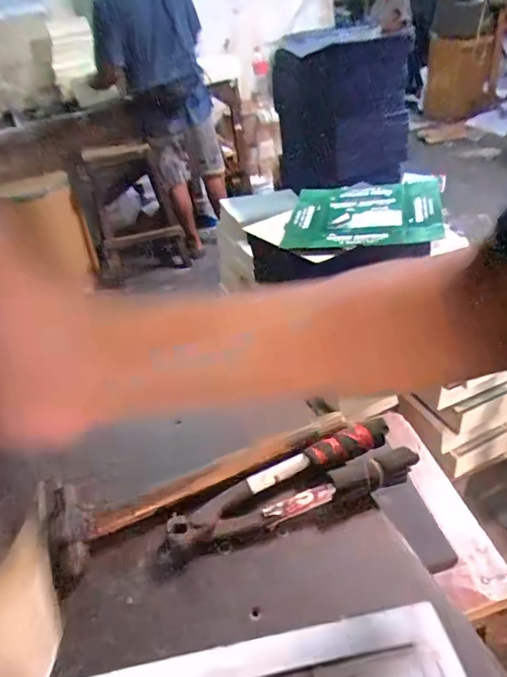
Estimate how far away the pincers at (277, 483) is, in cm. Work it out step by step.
Opposite edges: (169, 543), (412, 450)
Actual size ≈ 22.5 cm
Apparent size = √((412 - 169)² + (543 - 450)²) = 260 px
Focal length ≈ 490 px
Depth = focal length × actual size / apparent size = 490 × 22.5 / 260 = 42.4 cm
